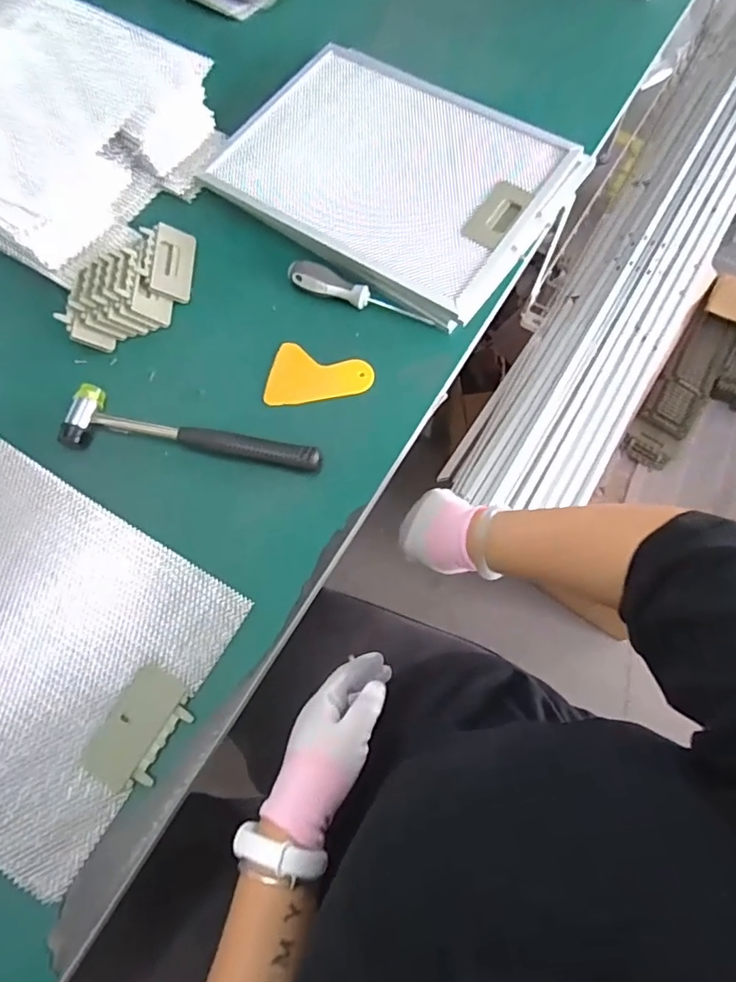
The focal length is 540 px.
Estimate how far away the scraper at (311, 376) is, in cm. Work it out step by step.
Opposite edges: (272, 362), (371, 387)
True size across the view ~ 10.1 cm
Size in pixels = sqrt((371 - 272)**2 + (387 - 362)**2) = 102 px
Distance = focal length * true size / size in pixels = 540 * 10.1 / 102 = 53.5 cm
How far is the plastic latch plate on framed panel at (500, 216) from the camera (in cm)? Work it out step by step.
Opposite edges: (517, 186), (474, 242)
True size across the view ~ 7.4 cm
Size in pixels = sqrt((517 - 474)**2 + (242 - 186)**2) = 71 px
Distance = focal length * true size / size in pixels = 540 * 7.4 / 71 = 56.3 cm
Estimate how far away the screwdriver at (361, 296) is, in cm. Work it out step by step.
Opposite edges: (287, 274), (434, 323)
True size across the view ~ 15.9 cm
Size in pixels = sqrt((434 - 287)**2 + (323 - 274)**2) = 155 px
Distance = focal length * true size / size in pixels = 540 * 15.9 / 155 = 55.4 cm
